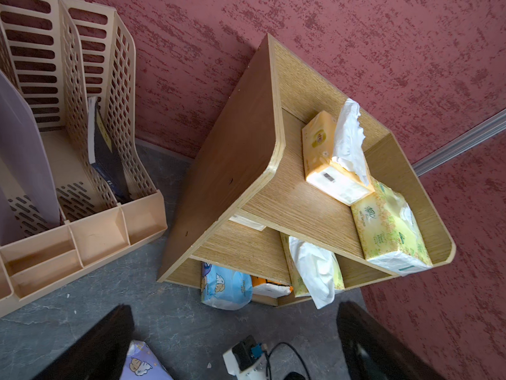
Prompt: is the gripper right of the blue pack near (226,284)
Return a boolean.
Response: true

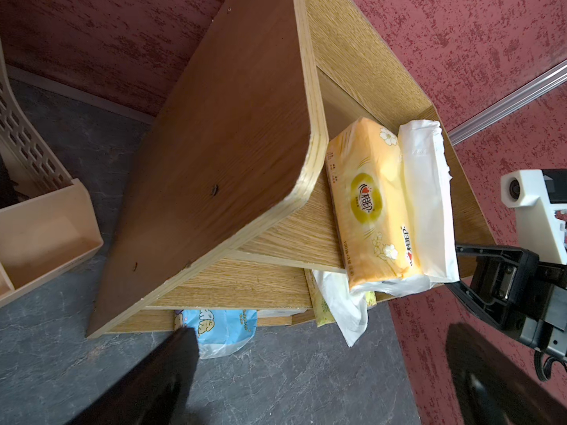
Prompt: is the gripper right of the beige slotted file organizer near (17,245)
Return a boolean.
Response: true

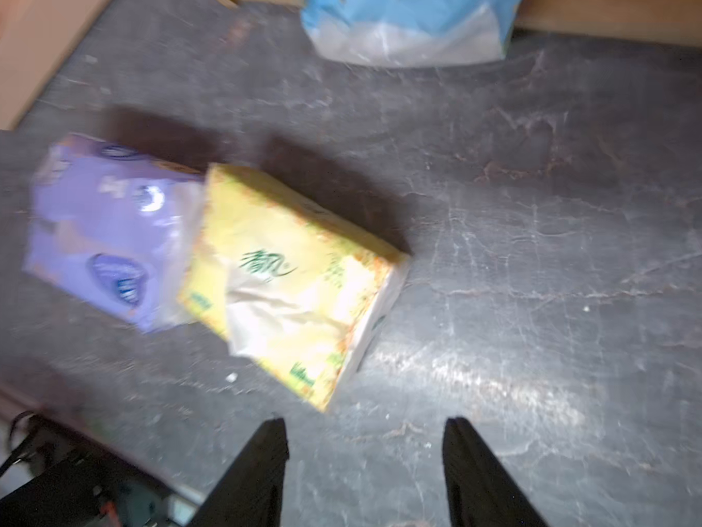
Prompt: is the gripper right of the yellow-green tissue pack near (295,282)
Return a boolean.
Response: true

